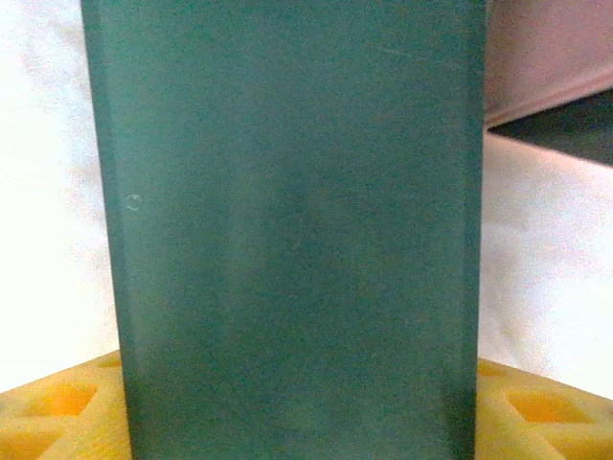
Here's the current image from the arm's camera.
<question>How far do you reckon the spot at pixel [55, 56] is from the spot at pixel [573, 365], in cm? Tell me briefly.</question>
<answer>distance from the spot at pixel [55, 56] to the spot at pixel [573, 365] is roughly 15 cm</answer>
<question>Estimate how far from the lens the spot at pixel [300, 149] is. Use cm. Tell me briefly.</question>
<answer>The distance from the camera to the spot at pixel [300, 149] is 7 cm.</answer>
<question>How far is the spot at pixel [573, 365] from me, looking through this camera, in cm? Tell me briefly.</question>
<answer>Measured from the camera, the spot at pixel [573, 365] is 10 cm away.</answer>
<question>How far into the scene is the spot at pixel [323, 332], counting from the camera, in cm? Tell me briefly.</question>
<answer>Along the camera's viewing axis, the spot at pixel [323, 332] is 7 cm out.</answer>
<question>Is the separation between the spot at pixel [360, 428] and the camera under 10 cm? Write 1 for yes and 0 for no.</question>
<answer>1</answer>
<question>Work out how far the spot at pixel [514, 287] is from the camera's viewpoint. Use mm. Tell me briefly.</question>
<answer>The spot at pixel [514, 287] has a depth from the camera of 97 mm.</answer>
